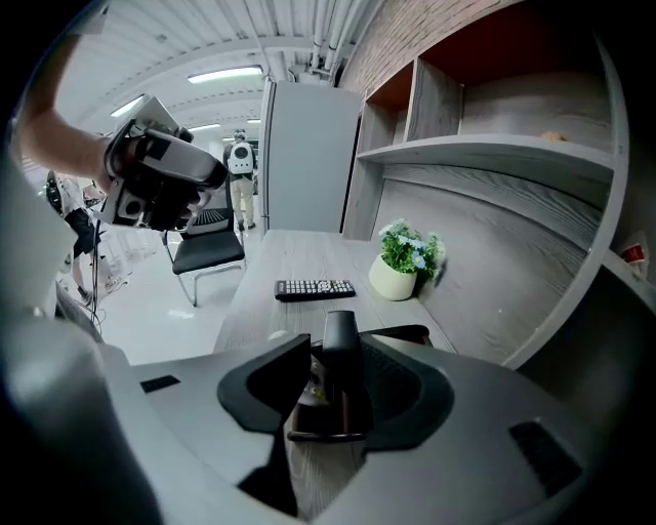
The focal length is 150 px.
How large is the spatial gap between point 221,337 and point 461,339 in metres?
0.456

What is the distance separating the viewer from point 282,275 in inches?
15.65

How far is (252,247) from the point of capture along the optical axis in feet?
6.621

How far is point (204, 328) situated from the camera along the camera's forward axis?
879 millimetres

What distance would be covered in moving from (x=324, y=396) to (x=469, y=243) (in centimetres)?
34.5

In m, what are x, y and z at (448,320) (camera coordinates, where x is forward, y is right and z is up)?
(0.285, 0.254, -0.130)

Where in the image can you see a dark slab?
(340, 333)

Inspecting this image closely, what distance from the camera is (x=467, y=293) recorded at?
245mm

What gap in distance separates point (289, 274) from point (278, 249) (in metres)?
0.148

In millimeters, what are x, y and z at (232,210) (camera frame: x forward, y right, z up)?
(1141, -848, 428)

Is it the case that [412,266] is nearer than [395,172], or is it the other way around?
[412,266]

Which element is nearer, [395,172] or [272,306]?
[272,306]

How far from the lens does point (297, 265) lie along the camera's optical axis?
0.448 metres

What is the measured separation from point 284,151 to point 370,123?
53.7 cm

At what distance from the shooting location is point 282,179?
2.753ft

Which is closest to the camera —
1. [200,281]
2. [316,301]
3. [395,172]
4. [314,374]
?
[314,374]

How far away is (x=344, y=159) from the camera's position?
0.832 metres

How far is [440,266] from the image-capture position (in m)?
0.308
